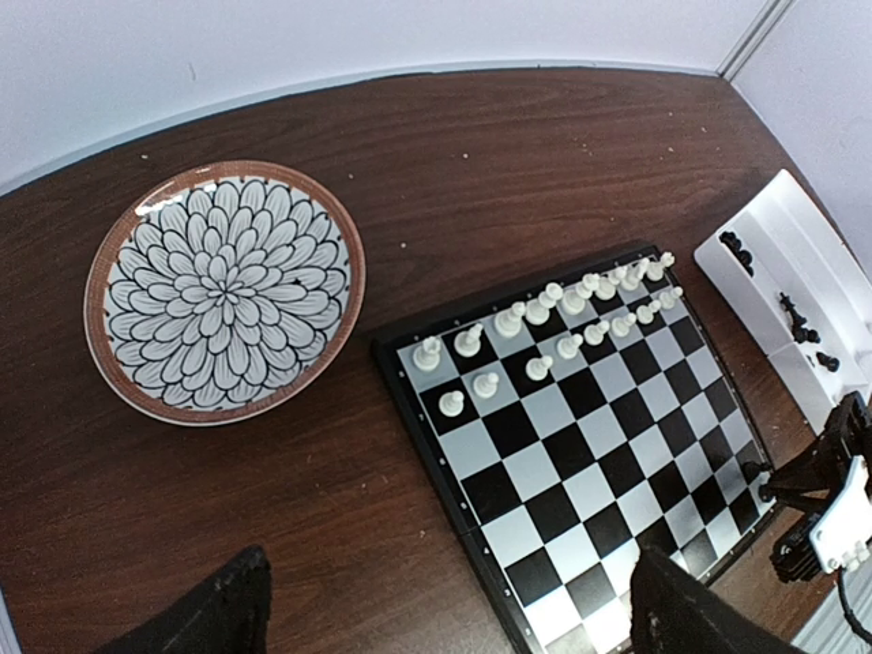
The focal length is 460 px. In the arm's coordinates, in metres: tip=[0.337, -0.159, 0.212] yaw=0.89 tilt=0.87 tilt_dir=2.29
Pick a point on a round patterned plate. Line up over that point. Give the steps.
Round patterned plate: pixel (225, 292)
Where the gripper would land: (393, 550)
Error right in the picture ≈ -0.132 m
Error up in the picture ≈ 0.167 m
Picture right, in the arm's axes = (cos(yaw), sin(yaw)) = (cos(0.89), sin(0.89)) = (0.629, 0.777)
Picture up, in the arm's axes = (-sin(yaw), cos(yaw)) = (-0.777, 0.629)
Move = error right × picture right + error up × picture up = -0.132 × (0.629, 0.777) + 0.167 × (-0.777, 0.629) = (-0.213, 0.002) m
Goal = tip + move = (0.337, -0.159) + (-0.213, 0.002) = (0.124, -0.157) m
Distance to move = √((-0.213)² + 0.002²) = 0.213 m
Lined up already (within 0.02 m)? 0.213 ≥ 0.02, so no
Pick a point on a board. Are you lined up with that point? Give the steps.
Board: pixel (601, 459)
Where the gripper would land: (393, 550)
Error right in the picture ≈ 0.144 m
Error up in the picture ≈ 0.060 m
Picture right, in the arm's axes = (cos(yaw), sin(yaw)) = (cos(0.89), sin(0.89)) = (0.629, 0.777)
Picture up, in the arm's axes = (-sin(yaw), cos(yaw)) = (-0.777, 0.629)
Move = error right × picture right + error up × picture up = 0.144 × (0.629, 0.777) + 0.060 × (-0.777, 0.629) = (0.044, 0.150) m
Goal = tip + move = (0.337, -0.159) + (0.044, 0.150) = (0.381, -0.009) m
Distance to move = √(0.044² + 0.150²) = 0.156 m
Lined up (within 0.02 m)? 0.156 ≥ 0.02, so no
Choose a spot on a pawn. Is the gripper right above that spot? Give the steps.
Pawn: pixel (567, 346)
Where the gripper would land: (393, 550)
Error right in the picture ≈ 0.121 m
Error up in the picture ≈ 0.143 m
Picture right, in the arm's axes = (cos(yaw), sin(yaw)) = (cos(0.89), sin(0.89)) = (0.629, 0.777)
Picture up, in the arm's axes = (-sin(yaw), cos(yaw)) = (-0.777, 0.629)
Move = error right × picture right + error up × picture up = 0.121 × (0.629, 0.777) + 0.143 × (-0.777, 0.629) = (-0.035, 0.184) m
Goal = tip + move = (0.337, -0.159) + (-0.035, 0.184) = (0.302, 0.025) m
Distance to move = √((-0.035)² + 0.184²) = 0.187 m
Lined up (within 0.02 m)? 0.187 ≥ 0.02, so no
